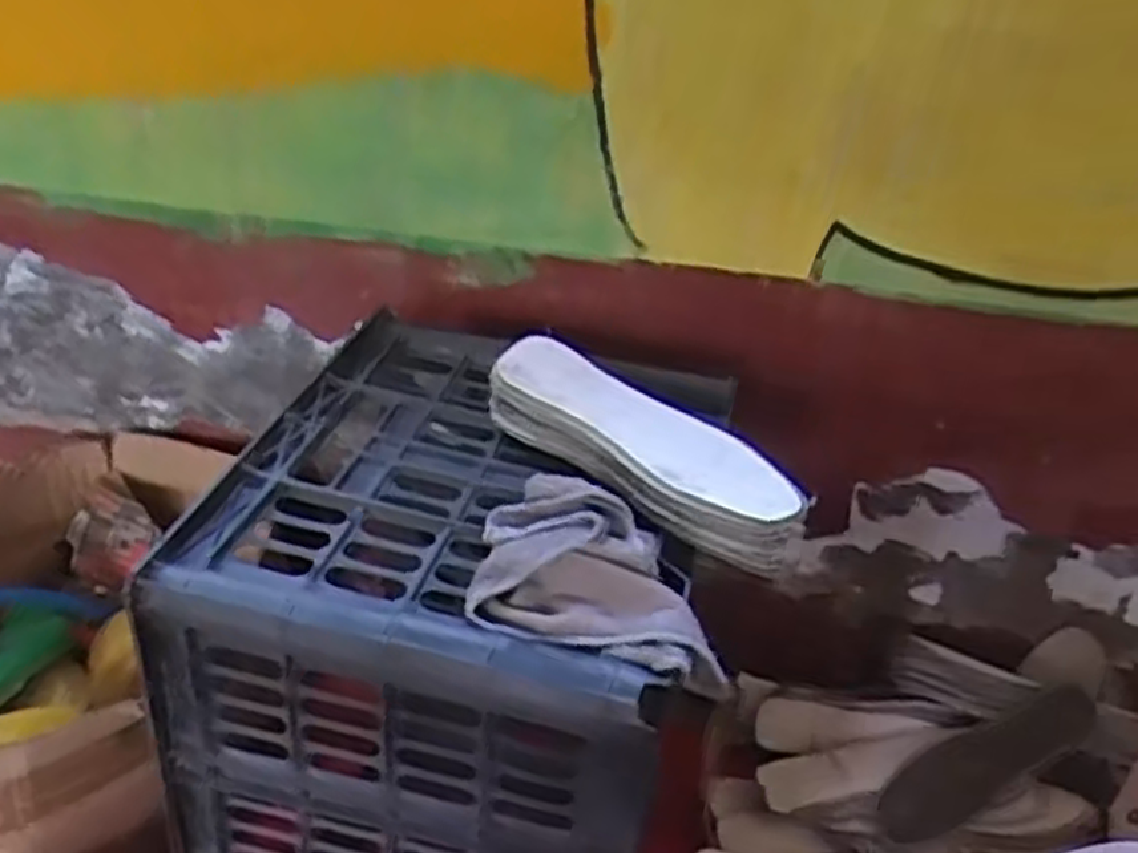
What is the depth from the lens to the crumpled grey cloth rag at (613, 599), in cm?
51.3
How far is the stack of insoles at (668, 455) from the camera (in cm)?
61.4
